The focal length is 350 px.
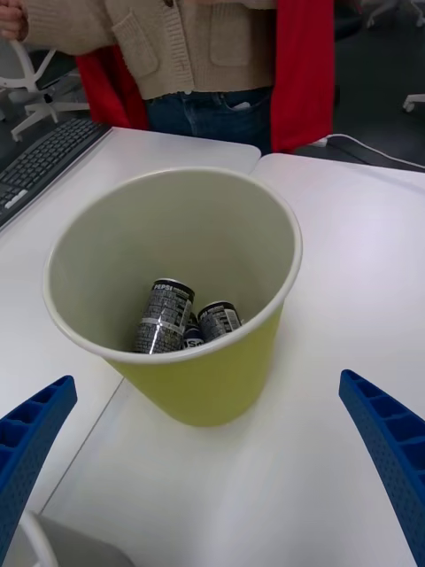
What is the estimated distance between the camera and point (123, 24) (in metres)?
0.686

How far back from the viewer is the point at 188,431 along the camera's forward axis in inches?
16.00

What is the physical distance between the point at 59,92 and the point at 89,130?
2.583 m

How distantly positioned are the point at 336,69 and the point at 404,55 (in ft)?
1.670

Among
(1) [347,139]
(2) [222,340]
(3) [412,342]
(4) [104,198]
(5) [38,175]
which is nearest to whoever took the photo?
(2) [222,340]

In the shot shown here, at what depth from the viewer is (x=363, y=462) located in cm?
36.3

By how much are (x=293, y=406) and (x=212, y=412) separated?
0.384ft

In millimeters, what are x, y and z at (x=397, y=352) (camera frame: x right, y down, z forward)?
(231, 83, 430)

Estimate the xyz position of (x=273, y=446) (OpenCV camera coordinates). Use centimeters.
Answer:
(6.8, 17.9, 38.4)

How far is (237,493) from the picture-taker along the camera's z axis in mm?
362

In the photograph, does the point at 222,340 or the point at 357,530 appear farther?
the point at 357,530

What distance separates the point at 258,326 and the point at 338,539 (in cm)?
25.6

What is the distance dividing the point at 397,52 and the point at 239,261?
3.190 meters

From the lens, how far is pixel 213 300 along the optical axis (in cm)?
46.8

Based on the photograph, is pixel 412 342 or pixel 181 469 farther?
pixel 412 342

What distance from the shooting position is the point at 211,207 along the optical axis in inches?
14.15

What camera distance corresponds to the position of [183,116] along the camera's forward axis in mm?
804

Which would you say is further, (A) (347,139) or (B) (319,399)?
(A) (347,139)

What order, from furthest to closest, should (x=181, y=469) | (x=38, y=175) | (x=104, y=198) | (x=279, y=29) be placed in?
1. (x=38, y=175)
2. (x=279, y=29)
3. (x=181, y=469)
4. (x=104, y=198)

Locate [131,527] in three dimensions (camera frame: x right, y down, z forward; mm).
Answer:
(-82, 250, 355)

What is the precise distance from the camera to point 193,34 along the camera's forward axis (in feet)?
2.153

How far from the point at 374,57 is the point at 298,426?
3.214 metres

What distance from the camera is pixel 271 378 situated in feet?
1.415
